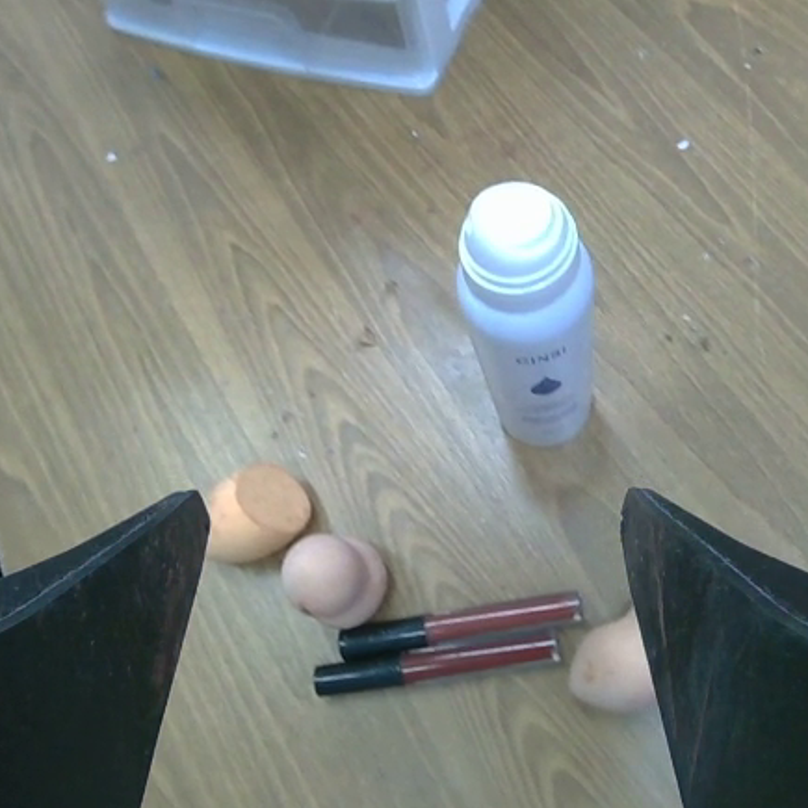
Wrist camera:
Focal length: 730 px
Are my jaws positioned on the left of the white bottle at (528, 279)?
Answer: yes
which direction does the black cap at (383, 673) need to be dragged to reach the white bottle, right or left?
Answer: right
The white bottle is staying where it is; to get the black cap at (383, 673) there, must it go farther from the camera or closer to it?
Answer: closer
Which way, up or down in the image, would the white bottle have to slide to end up at the black cap at (383, 673)?
Answer: down
